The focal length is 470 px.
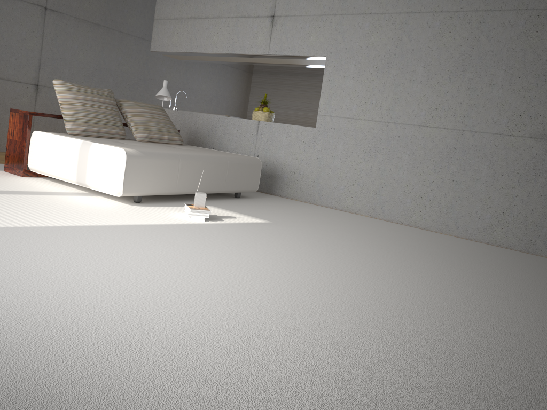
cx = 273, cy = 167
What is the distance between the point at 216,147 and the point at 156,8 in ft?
9.11

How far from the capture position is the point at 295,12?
652 centimetres

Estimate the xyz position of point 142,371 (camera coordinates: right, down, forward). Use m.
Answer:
(-0.43, 0.68, 1.56)

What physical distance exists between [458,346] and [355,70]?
4.37 m

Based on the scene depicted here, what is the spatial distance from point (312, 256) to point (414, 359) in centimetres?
152

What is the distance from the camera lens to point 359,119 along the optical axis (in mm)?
5949

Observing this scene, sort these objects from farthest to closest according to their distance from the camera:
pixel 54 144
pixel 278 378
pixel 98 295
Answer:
1. pixel 54 144
2. pixel 98 295
3. pixel 278 378

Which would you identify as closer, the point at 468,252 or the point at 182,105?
the point at 468,252

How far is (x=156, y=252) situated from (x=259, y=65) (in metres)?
9.45

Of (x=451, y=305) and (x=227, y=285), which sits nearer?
(x=227, y=285)

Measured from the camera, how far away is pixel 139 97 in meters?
9.20

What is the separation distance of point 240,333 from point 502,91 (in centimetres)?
429

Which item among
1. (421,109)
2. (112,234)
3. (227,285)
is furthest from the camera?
(421,109)

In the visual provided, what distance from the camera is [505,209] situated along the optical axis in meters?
5.00

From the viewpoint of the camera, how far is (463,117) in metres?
5.26

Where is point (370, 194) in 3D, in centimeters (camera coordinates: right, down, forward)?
(121, 34, 584)

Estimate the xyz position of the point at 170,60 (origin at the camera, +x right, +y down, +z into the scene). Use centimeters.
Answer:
(-212, -220, 970)

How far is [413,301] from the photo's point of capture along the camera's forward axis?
2.71m

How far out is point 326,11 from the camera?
6.25 meters

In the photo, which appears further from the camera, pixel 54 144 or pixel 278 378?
pixel 54 144

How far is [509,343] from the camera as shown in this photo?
2286mm

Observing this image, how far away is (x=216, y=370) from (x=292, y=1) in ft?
19.0

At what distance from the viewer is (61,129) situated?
7974 millimetres
